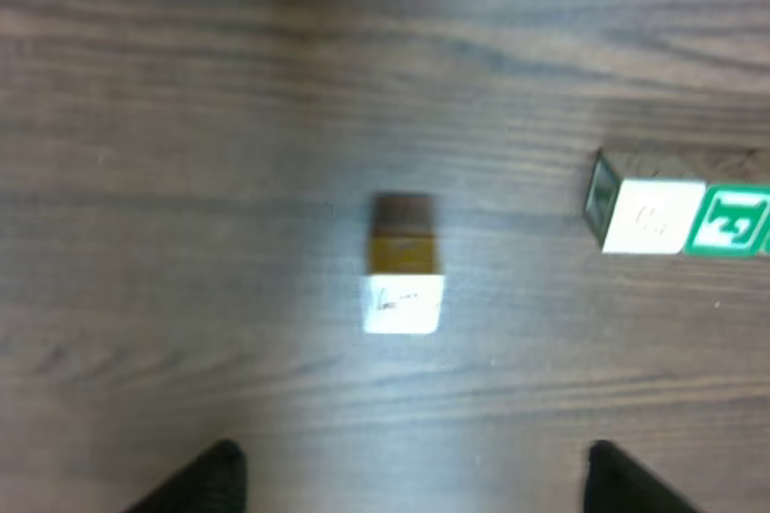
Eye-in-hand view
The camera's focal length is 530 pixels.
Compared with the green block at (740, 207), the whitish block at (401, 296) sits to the left in the photo.
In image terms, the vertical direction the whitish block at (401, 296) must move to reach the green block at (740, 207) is up.
